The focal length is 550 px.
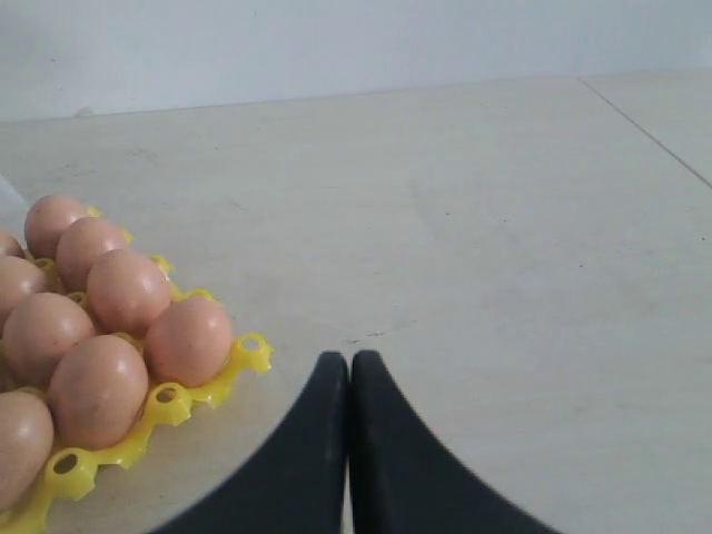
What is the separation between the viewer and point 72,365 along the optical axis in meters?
0.230

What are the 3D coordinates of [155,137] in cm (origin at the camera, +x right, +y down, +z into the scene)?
(-20.7, -11.1, 57.3)

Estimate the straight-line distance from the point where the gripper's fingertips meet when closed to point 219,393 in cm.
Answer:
16.1

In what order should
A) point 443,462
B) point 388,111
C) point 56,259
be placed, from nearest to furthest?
point 443,462 → point 56,259 → point 388,111

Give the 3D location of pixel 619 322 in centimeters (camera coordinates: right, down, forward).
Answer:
(16.1, 4.7, 33.6)

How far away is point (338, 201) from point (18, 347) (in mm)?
264

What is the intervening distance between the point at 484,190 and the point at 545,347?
0.587 ft

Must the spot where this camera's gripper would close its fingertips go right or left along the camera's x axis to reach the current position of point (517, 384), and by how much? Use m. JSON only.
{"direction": "right", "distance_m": 0.089}

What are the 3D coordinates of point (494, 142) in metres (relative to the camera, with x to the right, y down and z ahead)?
(0.136, -0.098, 0.535)

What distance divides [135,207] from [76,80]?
0.757ft

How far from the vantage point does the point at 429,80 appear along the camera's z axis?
0.651m

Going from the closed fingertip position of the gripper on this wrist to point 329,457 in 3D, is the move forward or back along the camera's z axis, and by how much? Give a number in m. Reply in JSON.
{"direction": "back", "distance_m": 0.043}

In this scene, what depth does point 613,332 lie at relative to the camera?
1.079ft

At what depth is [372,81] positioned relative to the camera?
2.107 feet

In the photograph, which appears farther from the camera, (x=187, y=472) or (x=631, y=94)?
(x=631, y=94)

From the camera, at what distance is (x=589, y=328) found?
332 mm

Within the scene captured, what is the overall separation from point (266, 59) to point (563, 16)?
338mm

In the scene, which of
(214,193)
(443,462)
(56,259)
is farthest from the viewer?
(214,193)

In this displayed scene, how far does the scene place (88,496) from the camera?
0.834ft

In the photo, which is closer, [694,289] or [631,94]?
[694,289]

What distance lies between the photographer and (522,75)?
663mm

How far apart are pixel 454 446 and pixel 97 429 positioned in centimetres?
16.2

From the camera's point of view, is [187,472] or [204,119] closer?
[187,472]

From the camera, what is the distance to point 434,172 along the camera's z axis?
0.493 m

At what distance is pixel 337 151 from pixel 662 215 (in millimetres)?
284

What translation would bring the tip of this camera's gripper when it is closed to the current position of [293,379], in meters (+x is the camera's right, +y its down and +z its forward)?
(-0.034, 0.044, 0.187)

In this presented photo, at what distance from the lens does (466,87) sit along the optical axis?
65.6 cm
